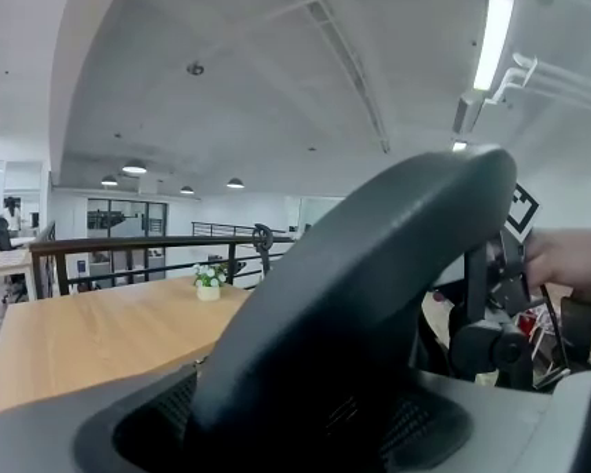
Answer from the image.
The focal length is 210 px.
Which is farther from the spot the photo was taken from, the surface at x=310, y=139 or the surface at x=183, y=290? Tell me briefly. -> That would be the surface at x=310, y=139.
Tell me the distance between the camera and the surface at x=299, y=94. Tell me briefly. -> It's about 3.53 m away.
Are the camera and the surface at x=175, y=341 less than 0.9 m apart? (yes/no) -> Yes.
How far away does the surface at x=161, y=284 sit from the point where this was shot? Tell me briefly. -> 1.12 m or so.
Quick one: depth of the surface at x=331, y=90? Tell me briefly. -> Depth: 3.32 m.
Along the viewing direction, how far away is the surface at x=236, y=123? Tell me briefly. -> 4.49 m, roughly.
